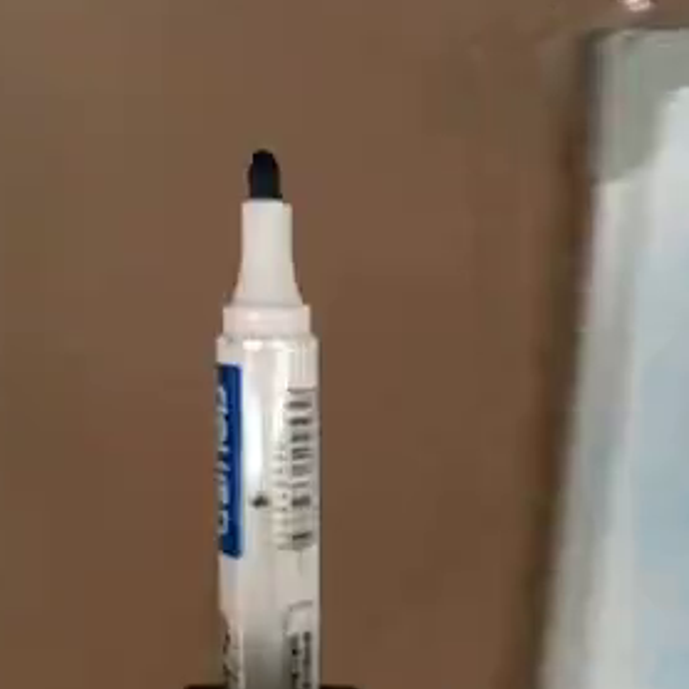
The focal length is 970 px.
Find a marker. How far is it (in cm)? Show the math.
Pixel: (268, 442)
Edges: (221, 579), (318, 578)
Span in pixels = sqrt((318 - 221)^2 + (579 - 578)^2) = 97 px
Physical span ≈ 1.4 cm
Distance = focal length * physical span / span in pixels = 970 * 1.4 / 97 = 14.0 cm
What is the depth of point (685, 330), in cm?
32.6
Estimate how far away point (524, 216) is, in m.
0.324
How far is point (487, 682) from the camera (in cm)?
39.5
